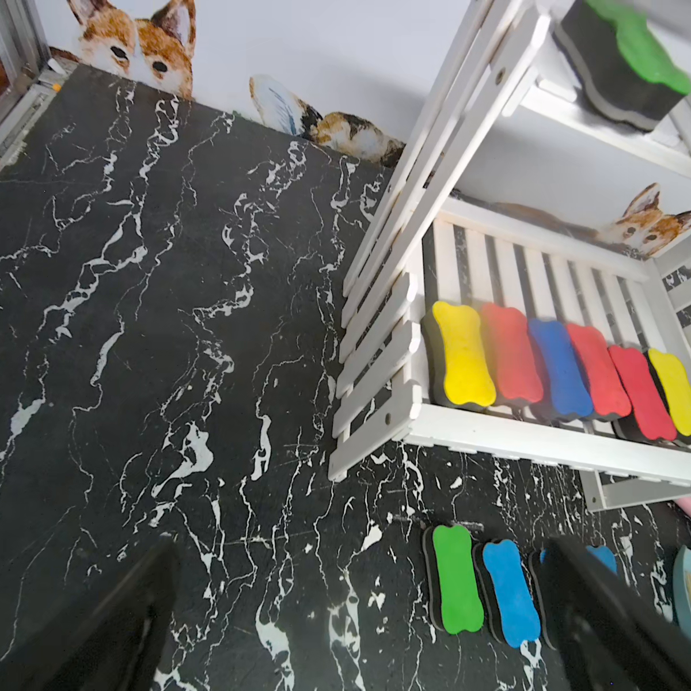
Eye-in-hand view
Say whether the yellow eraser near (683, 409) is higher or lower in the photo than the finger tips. In the photo, the yellow eraser near (683, 409) appears higher than the finger tips.
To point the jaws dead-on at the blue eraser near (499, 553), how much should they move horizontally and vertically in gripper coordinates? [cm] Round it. Move 12 cm right and 22 cm down.
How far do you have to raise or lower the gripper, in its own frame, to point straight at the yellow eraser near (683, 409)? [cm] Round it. Go 9 cm down.
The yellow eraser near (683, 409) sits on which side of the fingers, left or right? Right, that's it.
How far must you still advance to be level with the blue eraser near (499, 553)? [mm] 161 mm.
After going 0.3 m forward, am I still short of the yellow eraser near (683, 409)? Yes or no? No
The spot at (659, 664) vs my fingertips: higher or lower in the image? The spot at (659, 664) is lower in the image.
